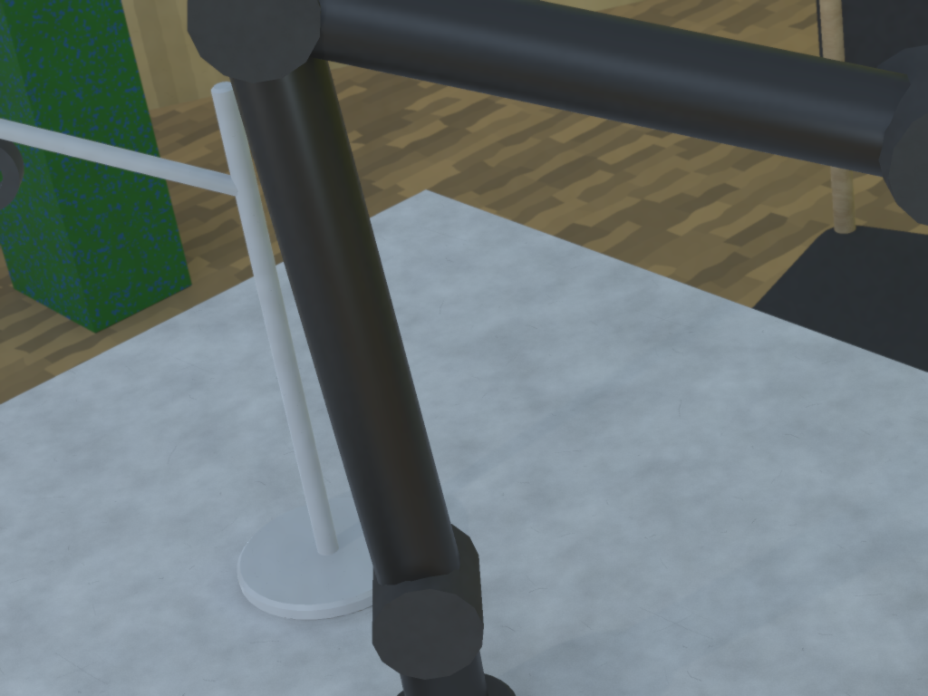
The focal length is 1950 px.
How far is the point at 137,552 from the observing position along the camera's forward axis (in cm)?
150.8

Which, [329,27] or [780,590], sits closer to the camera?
[329,27]

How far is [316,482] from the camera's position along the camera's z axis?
1411 millimetres

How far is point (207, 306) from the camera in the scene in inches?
72.89

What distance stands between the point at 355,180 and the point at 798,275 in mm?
1520

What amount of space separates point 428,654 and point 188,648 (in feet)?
0.942

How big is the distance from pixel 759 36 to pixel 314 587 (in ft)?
10.626

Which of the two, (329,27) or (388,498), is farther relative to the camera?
(388,498)

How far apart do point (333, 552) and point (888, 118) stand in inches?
25.47

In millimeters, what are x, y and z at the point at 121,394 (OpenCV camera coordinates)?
(-303, 41, 1728)

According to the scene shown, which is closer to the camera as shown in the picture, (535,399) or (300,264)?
(300,264)

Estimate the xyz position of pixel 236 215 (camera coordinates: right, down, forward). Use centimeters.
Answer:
(-46.8, -27.3, 401.7)

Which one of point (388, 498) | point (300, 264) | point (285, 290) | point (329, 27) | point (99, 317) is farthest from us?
point (99, 317)

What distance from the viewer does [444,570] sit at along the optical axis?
3.803 feet

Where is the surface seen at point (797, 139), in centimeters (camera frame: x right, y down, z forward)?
(16.2, -10.1, 94.4)

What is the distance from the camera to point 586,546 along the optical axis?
142.7cm

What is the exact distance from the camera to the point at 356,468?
1.120 meters

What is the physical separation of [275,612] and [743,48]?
2.054 ft

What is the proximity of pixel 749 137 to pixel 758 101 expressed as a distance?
0.065 ft

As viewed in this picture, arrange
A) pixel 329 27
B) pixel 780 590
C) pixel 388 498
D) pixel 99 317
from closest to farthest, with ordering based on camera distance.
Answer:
pixel 329 27, pixel 388 498, pixel 780 590, pixel 99 317

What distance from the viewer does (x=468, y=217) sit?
193.4 cm

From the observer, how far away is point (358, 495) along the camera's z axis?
3.721 feet

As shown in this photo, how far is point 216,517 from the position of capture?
153.4 cm
